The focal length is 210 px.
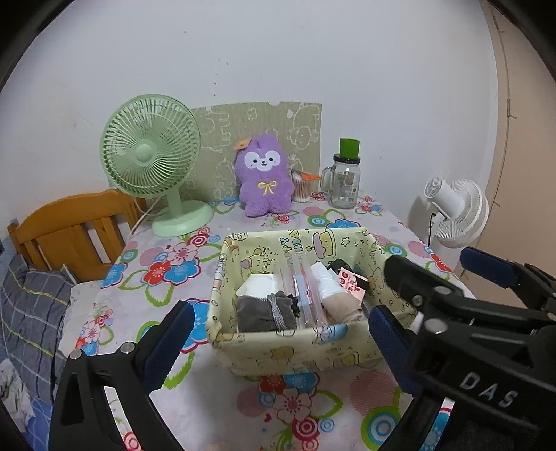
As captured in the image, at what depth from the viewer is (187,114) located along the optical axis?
1.020 ft

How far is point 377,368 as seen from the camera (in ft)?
0.668

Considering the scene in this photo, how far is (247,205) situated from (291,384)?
0.412m

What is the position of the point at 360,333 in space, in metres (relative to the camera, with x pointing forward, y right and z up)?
(0.160, 0.068, -0.077)

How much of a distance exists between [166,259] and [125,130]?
26.9 cm

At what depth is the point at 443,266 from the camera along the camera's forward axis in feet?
1.135

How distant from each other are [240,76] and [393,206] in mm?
705

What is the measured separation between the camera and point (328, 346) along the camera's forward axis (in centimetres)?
16.7

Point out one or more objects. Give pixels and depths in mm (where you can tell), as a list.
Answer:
- pink-labelled packet (351,284)
- white fan (455,212): 578 mm
- wooden chair (73,229)
- grey pouch (264,312): 174 mm
- green desk fan (149,163): 319 mm
- purple plush toy (264,180): 492 mm

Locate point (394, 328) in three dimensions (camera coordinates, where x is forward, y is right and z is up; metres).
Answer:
(0.082, 0.052, -0.039)

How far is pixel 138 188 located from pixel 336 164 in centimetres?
46.1

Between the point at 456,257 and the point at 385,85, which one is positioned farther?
the point at 456,257

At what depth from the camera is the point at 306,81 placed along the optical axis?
18.45 inches

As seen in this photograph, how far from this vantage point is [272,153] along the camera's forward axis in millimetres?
510

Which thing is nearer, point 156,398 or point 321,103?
point 156,398

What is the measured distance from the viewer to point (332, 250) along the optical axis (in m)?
0.290

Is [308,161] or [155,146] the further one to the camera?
[308,161]

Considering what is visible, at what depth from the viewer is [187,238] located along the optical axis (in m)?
0.447
